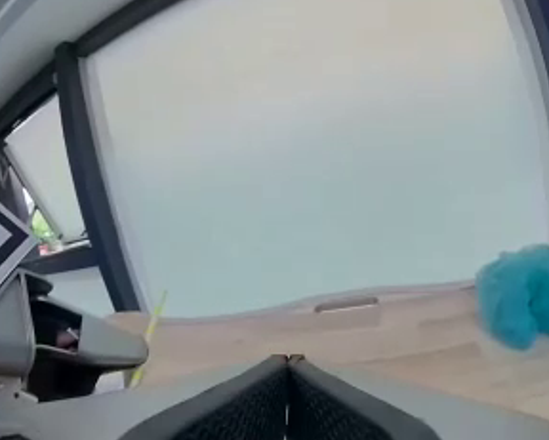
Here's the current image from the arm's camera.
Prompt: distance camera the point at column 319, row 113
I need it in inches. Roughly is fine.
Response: Roughly 31 inches from the viewpoint.

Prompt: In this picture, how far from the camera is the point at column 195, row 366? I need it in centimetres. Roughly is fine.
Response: 42 centimetres.

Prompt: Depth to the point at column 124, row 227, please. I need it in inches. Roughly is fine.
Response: Looks like 43 inches.

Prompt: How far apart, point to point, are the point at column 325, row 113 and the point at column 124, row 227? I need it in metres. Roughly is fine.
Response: It's about 0.86 metres.

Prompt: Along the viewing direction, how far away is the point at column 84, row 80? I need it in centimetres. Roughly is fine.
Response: 99 centimetres or so.

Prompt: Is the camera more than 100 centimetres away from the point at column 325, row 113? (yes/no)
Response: No.

